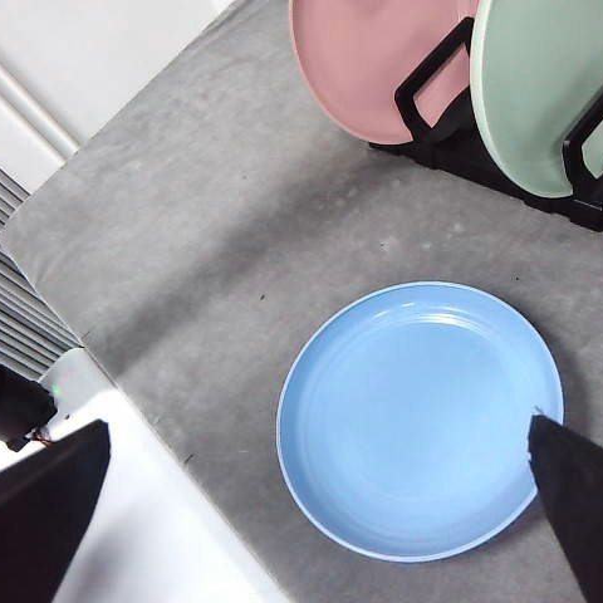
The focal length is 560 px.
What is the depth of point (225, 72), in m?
0.790
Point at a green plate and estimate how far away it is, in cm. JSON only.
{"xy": [544, 55], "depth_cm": 38.5}
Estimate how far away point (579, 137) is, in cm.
39.5
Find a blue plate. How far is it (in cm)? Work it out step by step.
Location: (411, 398)
Endpoints: (367, 554), (465, 286)
Apparent size = sqrt((465 - 367)**2 + (554 - 286)**2) = 285 px
True size ~ 19.6 cm
Depth = focal length * true size / apparent size = 560 * 19.6 / 285 = 38.5 cm
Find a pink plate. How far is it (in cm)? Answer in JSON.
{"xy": [357, 47], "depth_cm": 51.0}
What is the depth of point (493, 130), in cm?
36.6
